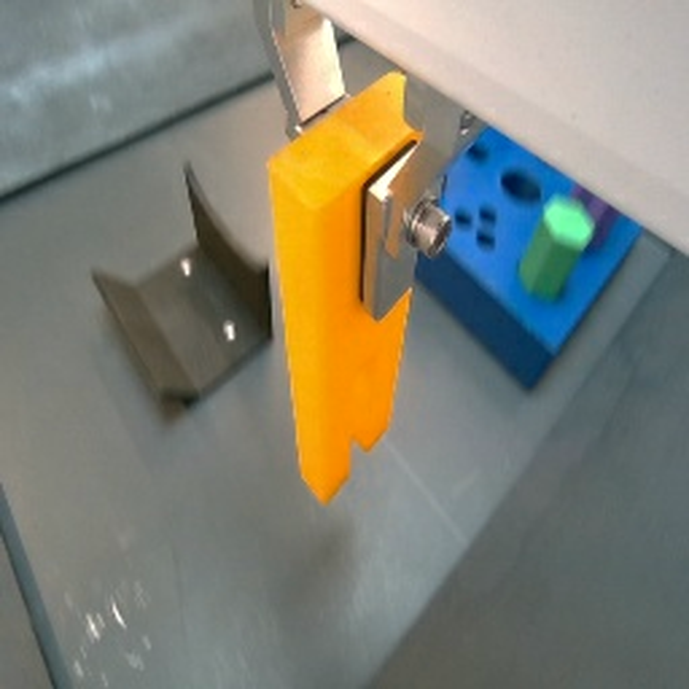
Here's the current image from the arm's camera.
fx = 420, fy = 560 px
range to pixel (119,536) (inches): 12
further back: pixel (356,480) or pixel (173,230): pixel (173,230)
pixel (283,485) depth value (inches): 13
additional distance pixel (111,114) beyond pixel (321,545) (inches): 7
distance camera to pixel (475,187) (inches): 17
